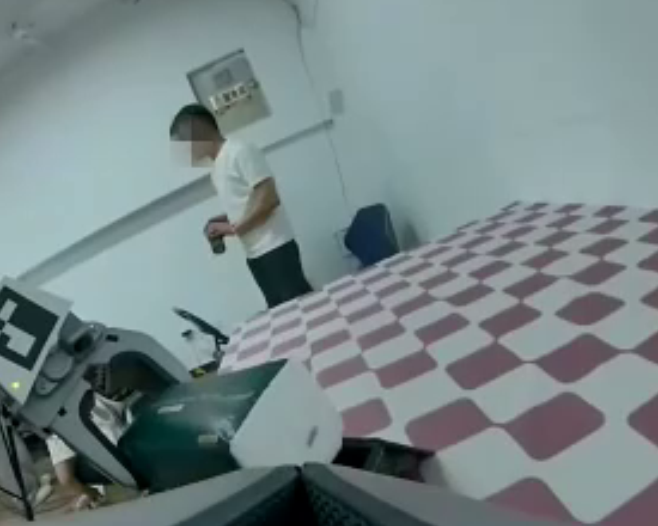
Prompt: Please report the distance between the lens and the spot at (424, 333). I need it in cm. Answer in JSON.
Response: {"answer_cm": 57.9}

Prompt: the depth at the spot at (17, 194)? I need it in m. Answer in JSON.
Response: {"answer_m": 2.339}

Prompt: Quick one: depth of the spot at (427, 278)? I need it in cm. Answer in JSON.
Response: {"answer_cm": 81.9}

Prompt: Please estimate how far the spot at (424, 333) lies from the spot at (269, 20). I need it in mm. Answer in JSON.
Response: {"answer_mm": 2752}

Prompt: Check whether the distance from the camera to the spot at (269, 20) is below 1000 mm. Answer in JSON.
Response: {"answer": false}

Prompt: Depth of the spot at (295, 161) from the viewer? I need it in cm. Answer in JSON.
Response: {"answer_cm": 265.5}

